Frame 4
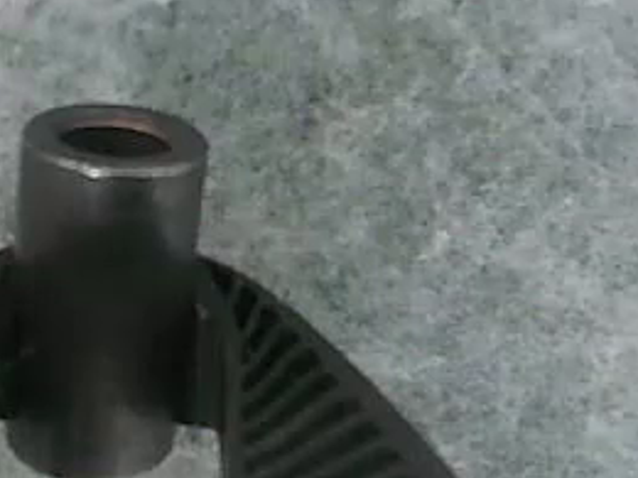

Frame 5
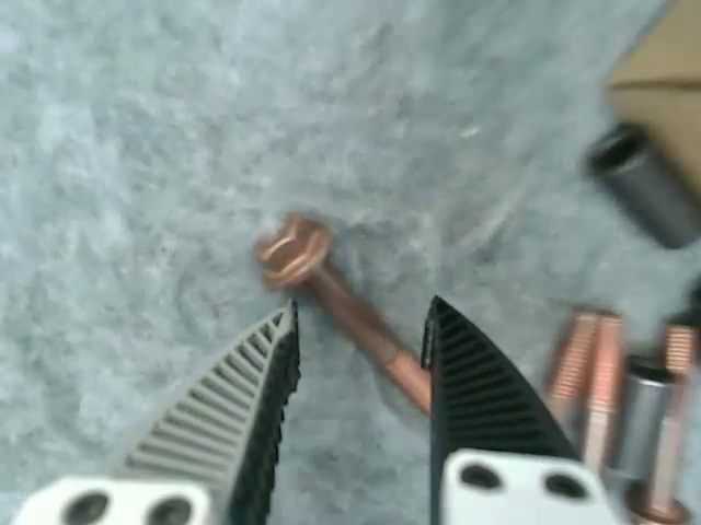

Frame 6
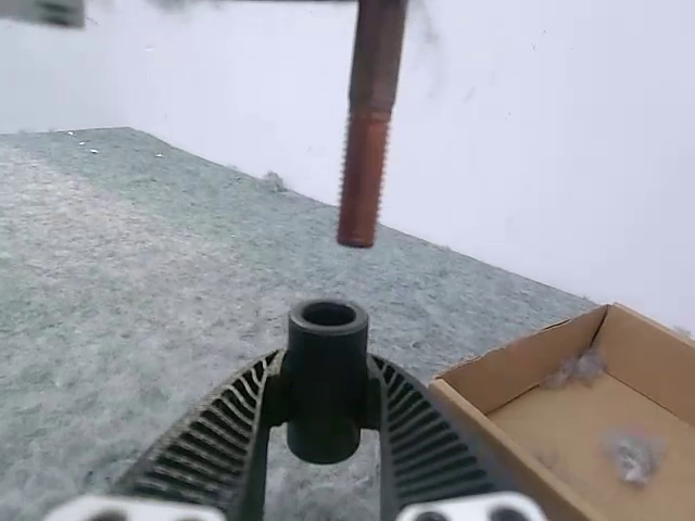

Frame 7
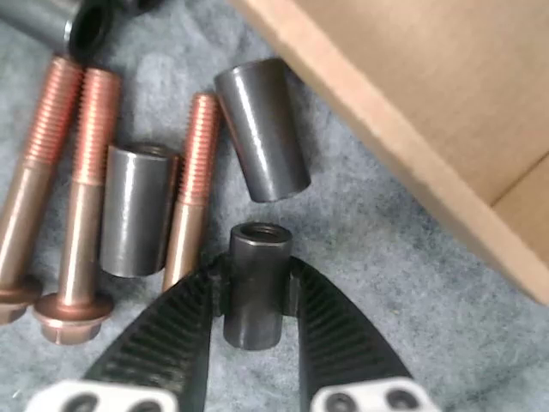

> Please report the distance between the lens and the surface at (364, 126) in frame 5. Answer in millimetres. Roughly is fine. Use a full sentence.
The camera's distance to the surface at (364, 126) in frame 5 comes out to 122 mm.
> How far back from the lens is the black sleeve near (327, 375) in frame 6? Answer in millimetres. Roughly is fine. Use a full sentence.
Seen from the camera, the black sleeve near (327, 375) in frame 6 lies at a depth of 112 mm.
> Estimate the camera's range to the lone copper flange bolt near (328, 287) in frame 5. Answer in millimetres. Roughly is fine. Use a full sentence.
The camera sees the lone copper flange bolt near (328, 287) in frame 5 at a depth of 126 mm.
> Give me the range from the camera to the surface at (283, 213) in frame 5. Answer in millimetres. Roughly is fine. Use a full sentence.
The z-distance from the camera to the surface at (283, 213) in frame 5 is 125 mm.
